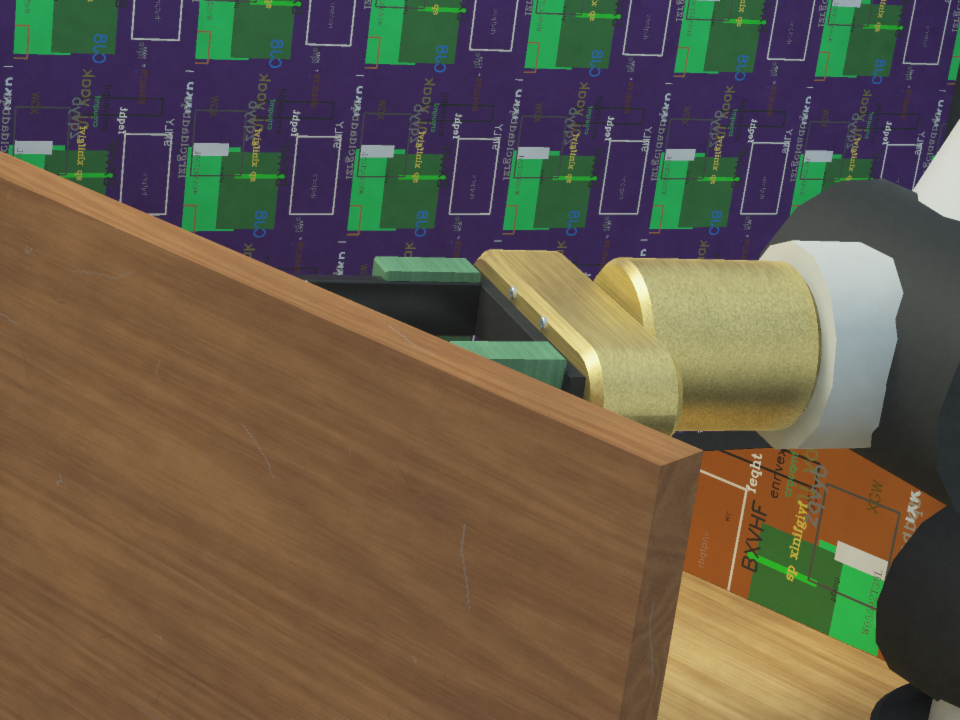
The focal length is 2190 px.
how much further is pixel <749, 463> than pixel <947, 695> from the cam
Answer in feet.

About 0.7 feet.

Between pixel <516, 254> and pixel <719, 586>, how much farther out is the latter, in feet?

About 1.6 feet.

Depth of pixel <887, 523> from the viewer, in feet?

About 4.2 feet.

